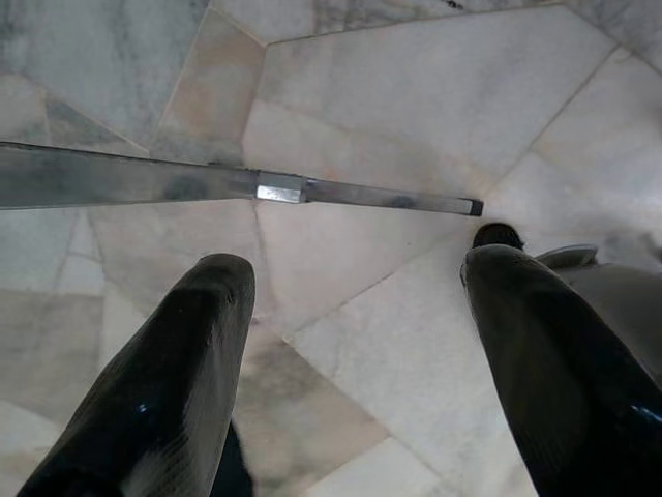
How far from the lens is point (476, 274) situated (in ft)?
0.315

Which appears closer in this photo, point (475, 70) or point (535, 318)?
point (535, 318)

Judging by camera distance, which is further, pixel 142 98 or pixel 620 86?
pixel 142 98

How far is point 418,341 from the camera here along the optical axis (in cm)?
65.0

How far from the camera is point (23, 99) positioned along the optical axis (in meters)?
0.747

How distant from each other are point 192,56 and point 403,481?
771 mm

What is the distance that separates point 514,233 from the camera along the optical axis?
598 mm

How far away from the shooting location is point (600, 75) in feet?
1.823

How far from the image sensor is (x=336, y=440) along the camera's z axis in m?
0.707

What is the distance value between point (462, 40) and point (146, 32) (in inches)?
19.58

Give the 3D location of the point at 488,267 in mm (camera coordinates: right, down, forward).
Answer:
(33, 4, 91)

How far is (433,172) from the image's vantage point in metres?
0.613

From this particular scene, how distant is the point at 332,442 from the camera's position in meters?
0.709

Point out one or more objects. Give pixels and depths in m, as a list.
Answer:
- floor (413, 94): 0.605 m

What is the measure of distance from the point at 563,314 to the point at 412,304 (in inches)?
23.06

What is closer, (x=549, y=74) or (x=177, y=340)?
(x=177, y=340)

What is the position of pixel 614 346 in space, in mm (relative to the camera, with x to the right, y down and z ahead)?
(41, 14, 62)

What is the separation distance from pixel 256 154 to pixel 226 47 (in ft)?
0.565
